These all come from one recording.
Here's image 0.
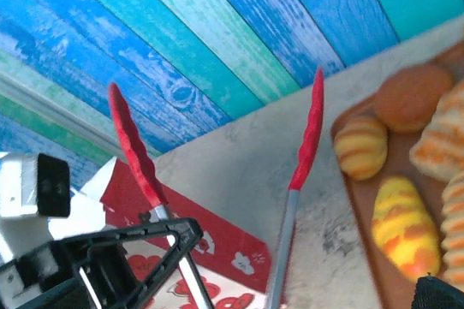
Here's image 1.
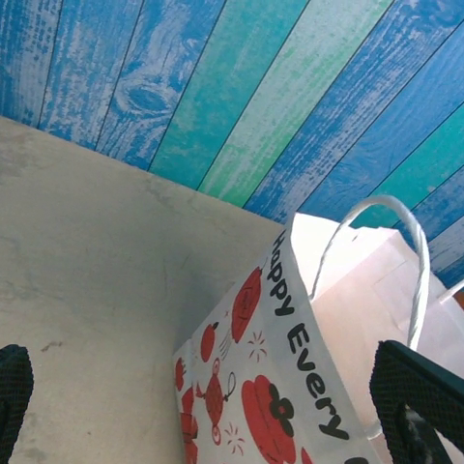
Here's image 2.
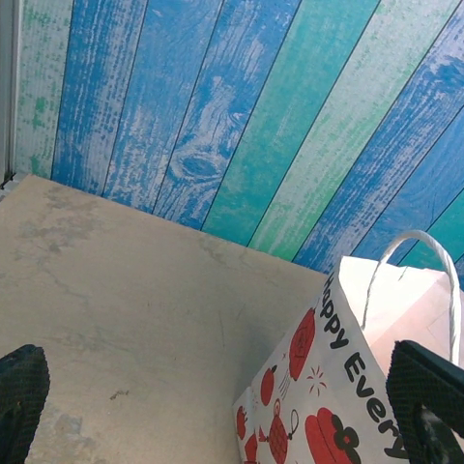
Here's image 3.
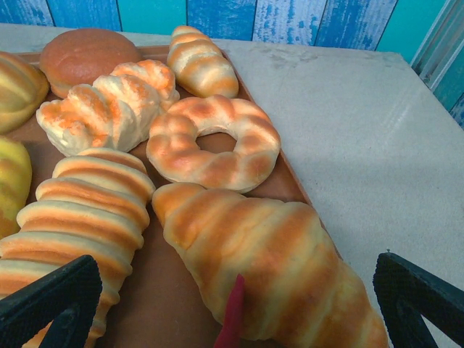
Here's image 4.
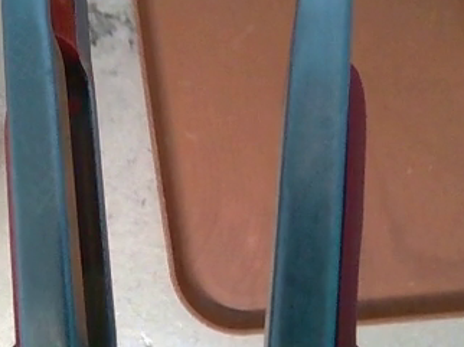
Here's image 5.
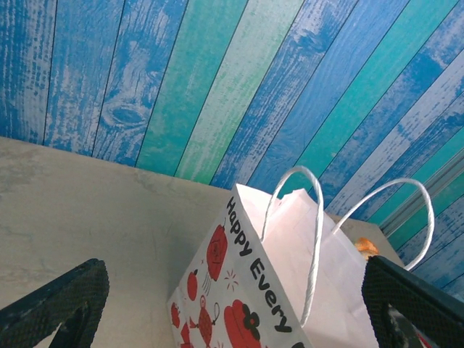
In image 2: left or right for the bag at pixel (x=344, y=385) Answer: The answer is right.
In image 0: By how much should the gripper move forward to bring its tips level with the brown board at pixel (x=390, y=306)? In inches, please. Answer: 7.1 in in the pointing direction.
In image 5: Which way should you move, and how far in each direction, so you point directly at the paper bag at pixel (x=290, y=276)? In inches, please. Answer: About 2.8 in right and 8.3 in down.
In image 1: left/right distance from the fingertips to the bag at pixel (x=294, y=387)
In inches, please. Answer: Roughly 2.2 in right.
